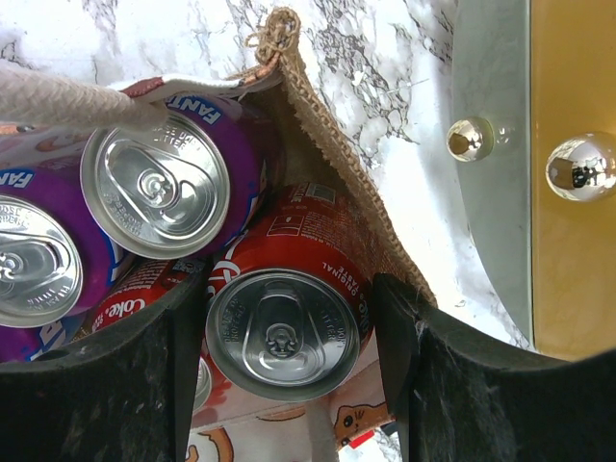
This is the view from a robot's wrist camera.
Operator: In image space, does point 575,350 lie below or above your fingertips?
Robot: Below.
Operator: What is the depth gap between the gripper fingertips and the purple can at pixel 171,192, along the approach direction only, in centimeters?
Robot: 1.1 cm.
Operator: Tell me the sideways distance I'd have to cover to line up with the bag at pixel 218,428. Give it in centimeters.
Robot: Left by 3.3 cm.
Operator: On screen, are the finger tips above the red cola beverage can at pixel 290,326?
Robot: Yes.
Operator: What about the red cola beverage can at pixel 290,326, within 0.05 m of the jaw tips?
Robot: Yes.
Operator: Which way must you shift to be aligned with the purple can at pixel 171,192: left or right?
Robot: Left.
